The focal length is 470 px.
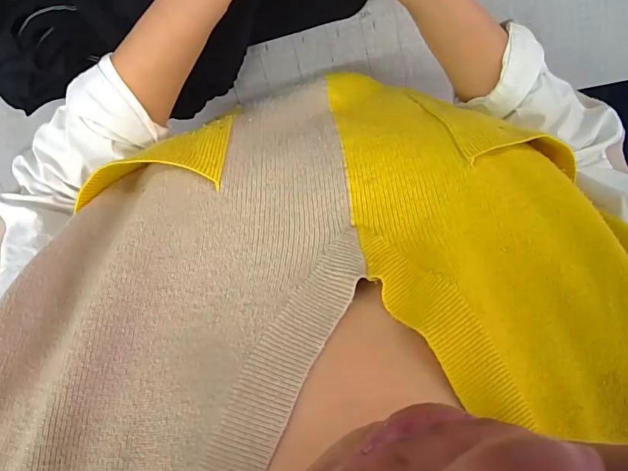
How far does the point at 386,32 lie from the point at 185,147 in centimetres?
29.9

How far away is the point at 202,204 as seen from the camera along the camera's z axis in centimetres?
23.2

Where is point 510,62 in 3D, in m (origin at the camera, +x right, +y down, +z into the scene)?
(0.144, -0.113, 0.293)

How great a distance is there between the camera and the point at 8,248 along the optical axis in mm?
246

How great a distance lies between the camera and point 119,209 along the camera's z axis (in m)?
0.253

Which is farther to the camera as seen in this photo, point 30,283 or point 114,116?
point 114,116

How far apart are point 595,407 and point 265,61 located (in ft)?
1.430

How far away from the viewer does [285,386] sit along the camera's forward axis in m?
0.183

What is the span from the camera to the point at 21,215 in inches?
10.18

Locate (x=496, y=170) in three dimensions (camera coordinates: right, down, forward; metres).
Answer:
(0.101, -0.031, 0.241)

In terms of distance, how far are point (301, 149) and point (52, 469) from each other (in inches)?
8.17

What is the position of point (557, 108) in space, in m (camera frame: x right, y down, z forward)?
(0.185, -0.083, 0.303)

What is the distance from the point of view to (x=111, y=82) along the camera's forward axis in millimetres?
273

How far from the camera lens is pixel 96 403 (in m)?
0.173

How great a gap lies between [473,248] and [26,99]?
1.382 feet

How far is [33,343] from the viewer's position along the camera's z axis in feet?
0.598

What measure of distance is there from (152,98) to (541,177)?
246 millimetres

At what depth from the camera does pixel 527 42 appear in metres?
0.304

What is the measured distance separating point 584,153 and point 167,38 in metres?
0.309
